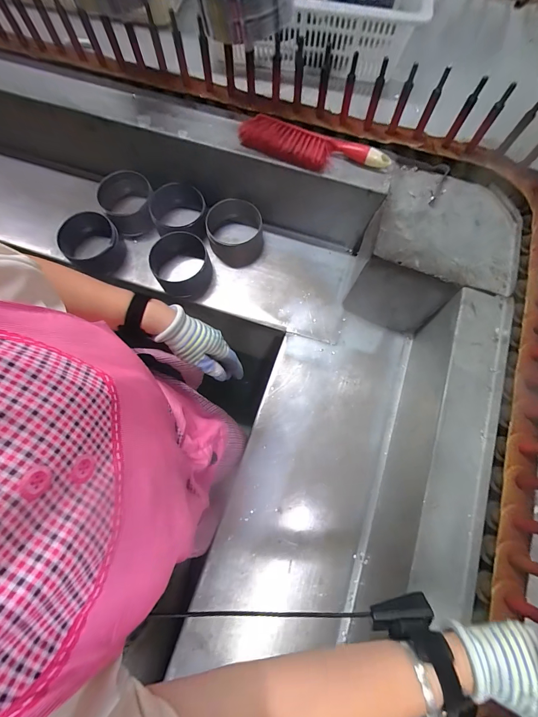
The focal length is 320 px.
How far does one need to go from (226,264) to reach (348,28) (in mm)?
522

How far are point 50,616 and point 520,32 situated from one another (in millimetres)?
1347

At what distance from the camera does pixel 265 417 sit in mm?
711

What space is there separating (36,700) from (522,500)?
0.57 metres

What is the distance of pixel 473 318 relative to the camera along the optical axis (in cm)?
58.2

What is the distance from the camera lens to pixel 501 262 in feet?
2.03

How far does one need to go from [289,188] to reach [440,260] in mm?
377

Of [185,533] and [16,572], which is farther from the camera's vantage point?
[185,533]

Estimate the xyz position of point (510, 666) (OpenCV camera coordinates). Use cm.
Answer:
(23.2, 29.6, 31.0)

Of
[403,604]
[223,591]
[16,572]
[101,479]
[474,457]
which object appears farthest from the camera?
[223,591]

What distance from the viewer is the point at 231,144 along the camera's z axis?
70.0cm

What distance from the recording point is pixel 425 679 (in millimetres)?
311

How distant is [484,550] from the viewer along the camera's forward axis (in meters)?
0.49

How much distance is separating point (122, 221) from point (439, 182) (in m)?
0.74

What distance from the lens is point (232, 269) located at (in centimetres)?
82.3

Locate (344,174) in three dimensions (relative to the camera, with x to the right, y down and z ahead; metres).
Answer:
(0.158, -0.384, 0.672)

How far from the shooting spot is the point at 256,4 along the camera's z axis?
485mm

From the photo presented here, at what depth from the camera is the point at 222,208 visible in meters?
0.83

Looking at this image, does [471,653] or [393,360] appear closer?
[471,653]

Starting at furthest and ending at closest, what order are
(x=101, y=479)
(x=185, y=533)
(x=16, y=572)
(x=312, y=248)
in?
(x=312, y=248) > (x=185, y=533) > (x=101, y=479) > (x=16, y=572)

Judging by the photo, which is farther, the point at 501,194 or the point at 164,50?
the point at 164,50

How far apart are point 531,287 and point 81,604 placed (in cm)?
75.3

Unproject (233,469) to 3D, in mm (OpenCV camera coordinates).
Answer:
(-73, 229, 666)
